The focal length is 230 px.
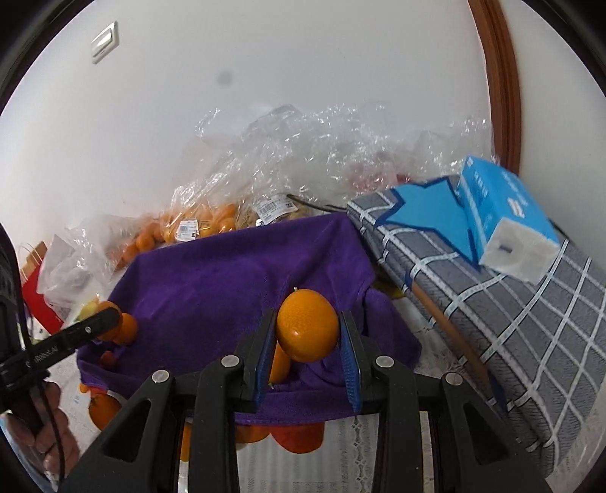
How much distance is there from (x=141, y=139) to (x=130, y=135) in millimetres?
35

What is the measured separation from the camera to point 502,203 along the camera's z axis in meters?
0.148

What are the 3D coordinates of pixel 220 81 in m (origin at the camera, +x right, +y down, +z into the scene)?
(-0.155, -0.312, 0.305)

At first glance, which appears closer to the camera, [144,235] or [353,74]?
[353,74]

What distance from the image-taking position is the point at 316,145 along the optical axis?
0.349 meters

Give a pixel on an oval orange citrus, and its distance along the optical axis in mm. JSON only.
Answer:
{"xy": [308, 330], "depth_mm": 100}

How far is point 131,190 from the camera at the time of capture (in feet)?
1.354

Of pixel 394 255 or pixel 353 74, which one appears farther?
pixel 353 74

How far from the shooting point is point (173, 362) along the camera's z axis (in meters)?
0.186

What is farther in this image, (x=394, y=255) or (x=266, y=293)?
(x=266, y=293)

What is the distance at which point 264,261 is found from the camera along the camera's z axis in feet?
0.902

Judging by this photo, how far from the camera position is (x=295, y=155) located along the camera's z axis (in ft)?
1.151

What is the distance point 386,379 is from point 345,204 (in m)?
0.258

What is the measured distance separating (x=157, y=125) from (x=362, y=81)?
1.301ft

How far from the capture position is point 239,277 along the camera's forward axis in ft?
0.869

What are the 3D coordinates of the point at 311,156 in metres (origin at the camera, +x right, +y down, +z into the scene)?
(0.006, -0.163, 0.352)

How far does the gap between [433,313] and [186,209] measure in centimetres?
41.6

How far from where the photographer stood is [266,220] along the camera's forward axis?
0.319 m
